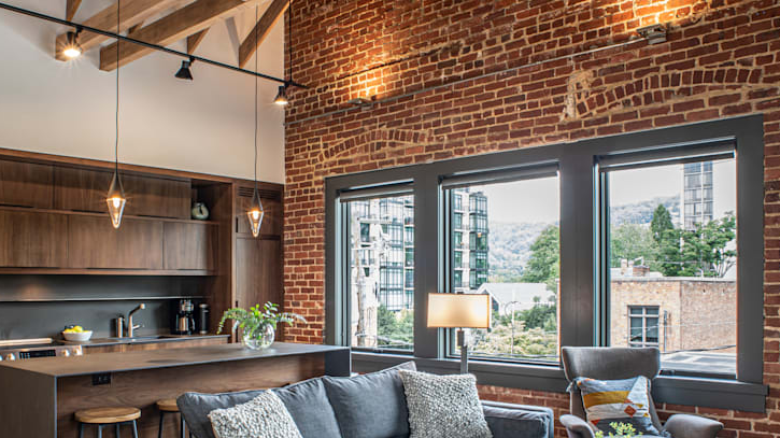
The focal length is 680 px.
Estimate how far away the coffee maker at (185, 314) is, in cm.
710.2
